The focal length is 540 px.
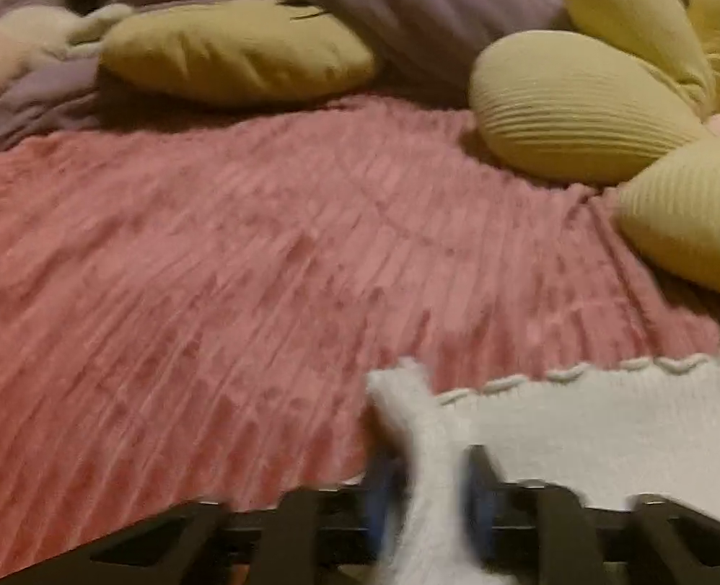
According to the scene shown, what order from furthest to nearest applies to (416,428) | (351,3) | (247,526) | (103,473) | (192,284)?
(351,3)
(192,284)
(103,473)
(416,428)
(247,526)

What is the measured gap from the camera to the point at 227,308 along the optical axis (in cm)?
23.4

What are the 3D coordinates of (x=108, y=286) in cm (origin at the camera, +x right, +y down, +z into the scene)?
(-12.6, -0.5, 25.0)

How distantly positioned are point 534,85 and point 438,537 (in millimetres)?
319

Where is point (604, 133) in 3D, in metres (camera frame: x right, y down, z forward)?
(0.157, -0.107, 0.318)

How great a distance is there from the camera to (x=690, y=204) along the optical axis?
226mm

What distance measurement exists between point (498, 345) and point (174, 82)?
40.3 centimetres

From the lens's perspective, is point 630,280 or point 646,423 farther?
point 630,280

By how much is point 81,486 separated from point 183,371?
61 mm

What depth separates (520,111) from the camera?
0.339 metres

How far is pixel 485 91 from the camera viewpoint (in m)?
0.362

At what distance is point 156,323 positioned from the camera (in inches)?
8.81

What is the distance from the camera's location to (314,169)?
1.192 feet

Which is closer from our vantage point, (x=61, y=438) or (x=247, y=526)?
(x=247, y=526)

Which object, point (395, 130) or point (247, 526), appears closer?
point (247, 526)

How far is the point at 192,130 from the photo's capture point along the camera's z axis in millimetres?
454

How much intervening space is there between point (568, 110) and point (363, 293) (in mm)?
198

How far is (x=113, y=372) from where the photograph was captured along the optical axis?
0.199 m

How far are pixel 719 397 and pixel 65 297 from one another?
0.285 metres

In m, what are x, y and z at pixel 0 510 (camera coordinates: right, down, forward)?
(-0.128, 0.071, 0.146)

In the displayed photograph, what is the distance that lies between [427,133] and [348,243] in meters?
0.184

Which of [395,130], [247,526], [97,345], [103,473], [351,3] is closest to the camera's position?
[247,526]

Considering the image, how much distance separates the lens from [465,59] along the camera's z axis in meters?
0.457
